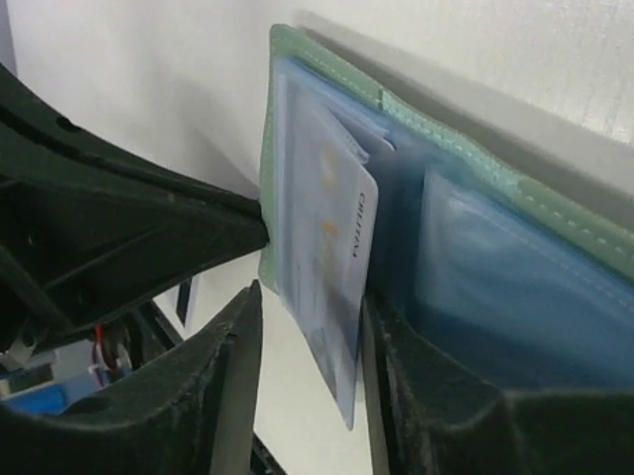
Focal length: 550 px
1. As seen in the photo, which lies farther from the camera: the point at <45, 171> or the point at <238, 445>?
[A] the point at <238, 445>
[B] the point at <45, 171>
[B] the point at <45, 171>
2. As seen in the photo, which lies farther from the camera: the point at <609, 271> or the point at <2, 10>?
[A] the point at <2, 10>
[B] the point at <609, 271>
[A] the point at <2, 10>
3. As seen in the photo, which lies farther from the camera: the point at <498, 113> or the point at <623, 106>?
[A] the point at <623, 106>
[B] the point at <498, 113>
[B] the point at <498, 113>
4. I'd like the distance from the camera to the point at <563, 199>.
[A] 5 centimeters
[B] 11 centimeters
[B] 11 centimeters
